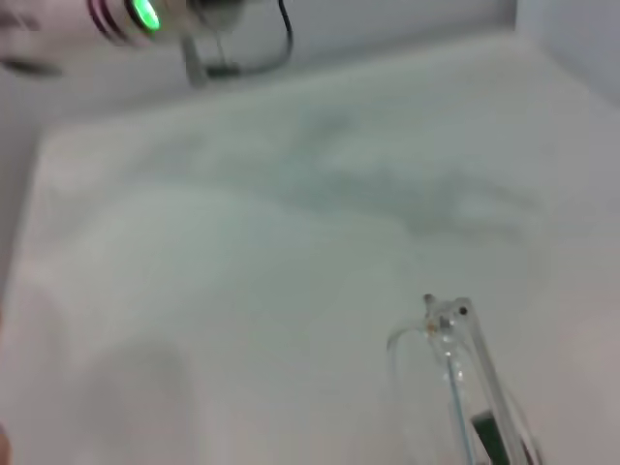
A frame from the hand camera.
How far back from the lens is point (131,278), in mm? 499 mm
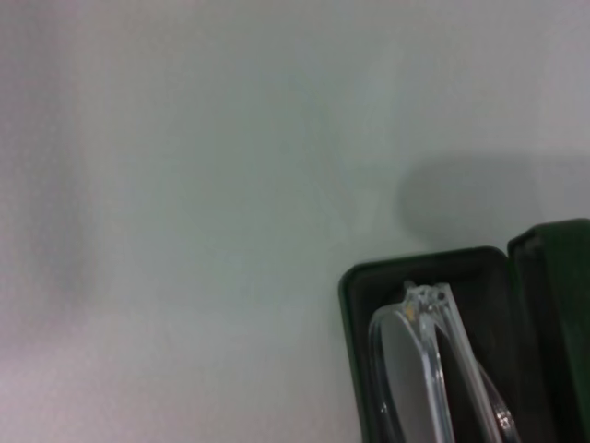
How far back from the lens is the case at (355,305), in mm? 212 mm
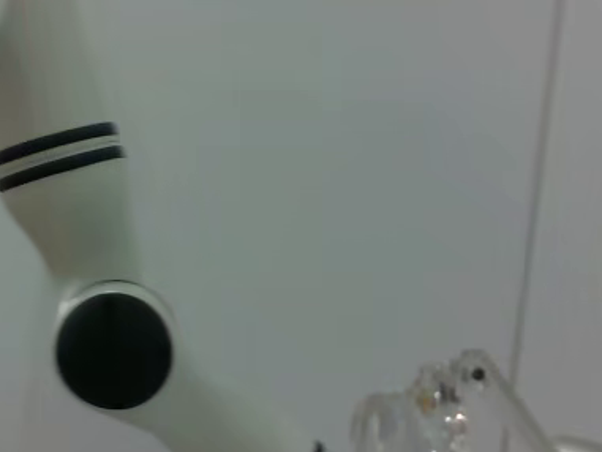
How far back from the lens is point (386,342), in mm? 779 mm
